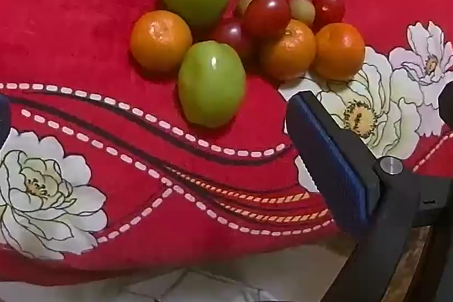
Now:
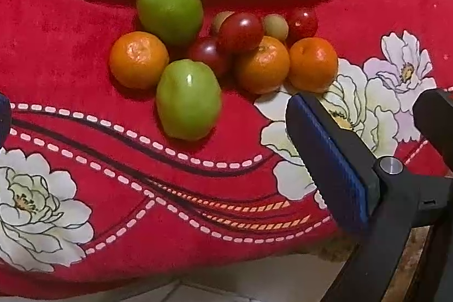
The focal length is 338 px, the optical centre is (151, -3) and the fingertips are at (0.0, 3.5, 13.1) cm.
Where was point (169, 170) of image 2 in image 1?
[188, 158]
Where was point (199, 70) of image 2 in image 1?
[224, 53]
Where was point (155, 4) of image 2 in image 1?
out of view
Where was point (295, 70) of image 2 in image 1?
[321, 56]
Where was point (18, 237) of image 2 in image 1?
[28, 224]
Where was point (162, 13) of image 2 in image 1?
out of view
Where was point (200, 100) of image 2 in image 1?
[223, 85]
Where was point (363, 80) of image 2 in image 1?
[388, 70]
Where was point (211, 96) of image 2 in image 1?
[235, 81]
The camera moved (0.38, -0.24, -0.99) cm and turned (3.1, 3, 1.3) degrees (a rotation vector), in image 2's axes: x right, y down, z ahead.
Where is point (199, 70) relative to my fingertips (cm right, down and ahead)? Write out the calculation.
Same point in image 1: (224, 53)
Lens distortion: small
Without the rotation = (224, 53) rotated by (-3.1, -3, -1.3) degrees = (208, 70)
Disparity in x = 208 - 199 = 9 px, too small to triangulate
Estimated depth ~ 19.8 cm
Right of the camera ~ 2.9 cm
Down from the camera ~ 4.4 cm
From the fingertips = (right, down, depth) - fingertips = (2.9, 4.4, 19.8) - (0.0, 3.5, 13.1) = (2.9, 0.9, 6.7) cm
If I closed now, would that point be between the fingertips? no
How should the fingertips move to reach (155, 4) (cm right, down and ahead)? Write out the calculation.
Same point in image 1: out of view, so can't triangulate
Estimated depth ~ 21.8 cm
Right of the camera = (x - centre x) * depth / focal length = (155 - 151) * 21.8 / 338 = 0.3 cm
Down from the camera = (y - centre y) * depth / focal length = (4 - (-3)) * 21.8 / 338 = 0.5 cm
From the fingertips = (right, down, depth) - fingertips = (0.3, 0.5, 21.8) - (0.0, 3.5, 13.1) = (0.3, -3.0, 8.7) cm
If I closed now, would that point be between the fingertips? no
